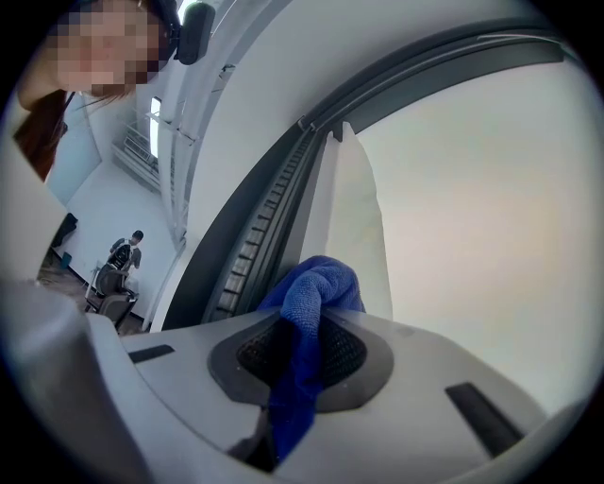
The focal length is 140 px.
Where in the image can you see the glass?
[492,236]

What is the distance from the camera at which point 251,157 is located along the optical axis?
18.87 inches

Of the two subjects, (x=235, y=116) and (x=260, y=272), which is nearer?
(x=260, y=272)

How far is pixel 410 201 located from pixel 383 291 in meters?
0.082

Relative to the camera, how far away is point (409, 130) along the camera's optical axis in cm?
14.9

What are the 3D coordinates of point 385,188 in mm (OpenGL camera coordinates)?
(87, 53, -137)

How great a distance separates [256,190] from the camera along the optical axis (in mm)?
157

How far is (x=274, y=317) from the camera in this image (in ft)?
0.259

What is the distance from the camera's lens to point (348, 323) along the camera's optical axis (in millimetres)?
71

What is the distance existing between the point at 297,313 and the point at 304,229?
0.268ft

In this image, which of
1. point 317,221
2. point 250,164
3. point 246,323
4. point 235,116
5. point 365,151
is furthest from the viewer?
point 250,164

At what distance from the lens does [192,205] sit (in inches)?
32.82

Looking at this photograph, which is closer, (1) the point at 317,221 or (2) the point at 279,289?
(2) the point at 279,289

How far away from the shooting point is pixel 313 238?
5.75 inches

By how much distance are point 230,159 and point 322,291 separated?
621mm

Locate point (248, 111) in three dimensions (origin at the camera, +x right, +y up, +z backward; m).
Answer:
(-0.171, 0.390, -0.337)

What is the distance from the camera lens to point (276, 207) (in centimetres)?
13.5

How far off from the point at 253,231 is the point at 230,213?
1.72 inches
